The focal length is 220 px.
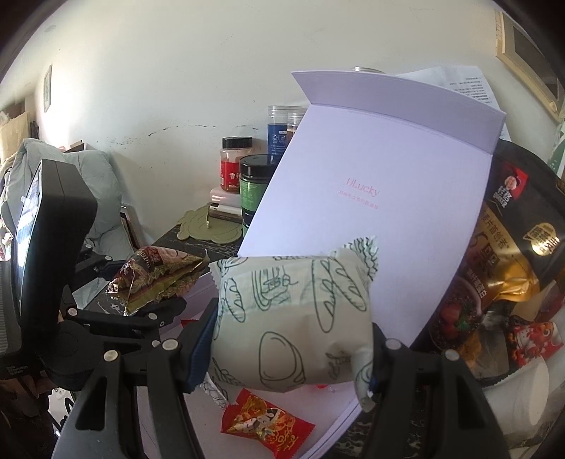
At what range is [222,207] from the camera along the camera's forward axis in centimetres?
44.1

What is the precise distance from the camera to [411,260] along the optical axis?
0.521ft

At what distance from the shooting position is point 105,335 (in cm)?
9.8

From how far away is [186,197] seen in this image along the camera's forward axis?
0.56 meters

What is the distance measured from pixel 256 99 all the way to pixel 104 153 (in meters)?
0.67

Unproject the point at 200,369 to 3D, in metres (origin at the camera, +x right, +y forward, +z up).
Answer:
(-0.033, 0.074, -0.051)

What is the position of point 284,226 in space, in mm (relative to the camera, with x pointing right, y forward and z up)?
(5, 238, 20)

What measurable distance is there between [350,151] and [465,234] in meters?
0.14

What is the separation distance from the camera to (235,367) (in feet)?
0.26

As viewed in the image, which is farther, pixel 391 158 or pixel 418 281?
pixel 391 158

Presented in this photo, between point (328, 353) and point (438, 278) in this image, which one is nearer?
point (328, 353)

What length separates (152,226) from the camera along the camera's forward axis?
712mm

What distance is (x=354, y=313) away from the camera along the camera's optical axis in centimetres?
7.9

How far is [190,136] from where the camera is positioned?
1.472 feet

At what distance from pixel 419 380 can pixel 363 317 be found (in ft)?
0.12

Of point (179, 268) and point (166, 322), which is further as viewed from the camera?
point (179, 268)

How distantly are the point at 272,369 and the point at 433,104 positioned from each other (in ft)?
0.73

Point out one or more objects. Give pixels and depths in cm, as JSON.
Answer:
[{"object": "red candy", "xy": [265, 425], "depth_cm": 14.1}]
